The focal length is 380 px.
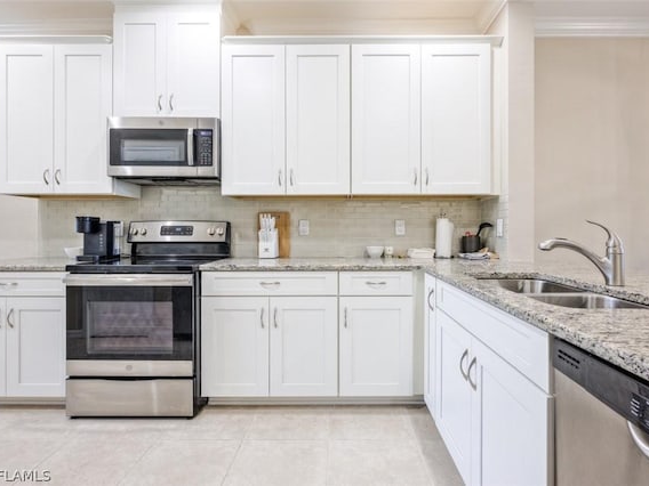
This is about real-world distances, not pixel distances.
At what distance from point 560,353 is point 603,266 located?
74 centimetres

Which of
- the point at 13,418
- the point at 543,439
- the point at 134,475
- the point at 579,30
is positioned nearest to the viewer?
the point at 543,439

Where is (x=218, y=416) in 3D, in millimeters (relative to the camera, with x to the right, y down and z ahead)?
(-638, 1055, 2296)

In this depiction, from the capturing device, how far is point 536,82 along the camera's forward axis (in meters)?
2.88

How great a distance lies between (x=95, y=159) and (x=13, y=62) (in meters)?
0.86

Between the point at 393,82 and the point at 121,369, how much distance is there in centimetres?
252

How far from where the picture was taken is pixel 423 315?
7.59 feet

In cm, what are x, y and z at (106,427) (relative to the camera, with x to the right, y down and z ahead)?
(-124, 106, 219)

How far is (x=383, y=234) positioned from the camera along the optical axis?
9.71ft

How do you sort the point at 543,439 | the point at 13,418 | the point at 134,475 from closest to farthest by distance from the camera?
the point at 543,439
the point at 134,475
the point at 13,418

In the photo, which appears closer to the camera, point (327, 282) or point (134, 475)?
point (134, 475)

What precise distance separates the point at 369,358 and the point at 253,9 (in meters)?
2.61

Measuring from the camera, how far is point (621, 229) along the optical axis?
287 cm

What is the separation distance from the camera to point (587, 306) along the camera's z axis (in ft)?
4.41

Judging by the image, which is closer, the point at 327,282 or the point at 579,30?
the point at 327,282

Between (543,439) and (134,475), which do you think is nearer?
(543,439)

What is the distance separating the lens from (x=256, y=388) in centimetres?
234

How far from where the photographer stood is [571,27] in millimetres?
2810

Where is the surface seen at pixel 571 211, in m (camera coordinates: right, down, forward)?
(1.92, -0.24, 2.87)

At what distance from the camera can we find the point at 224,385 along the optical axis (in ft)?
7.70

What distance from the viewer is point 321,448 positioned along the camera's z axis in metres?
1.94

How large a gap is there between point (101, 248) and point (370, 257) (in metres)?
1.86

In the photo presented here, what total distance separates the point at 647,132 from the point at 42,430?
15.0ft
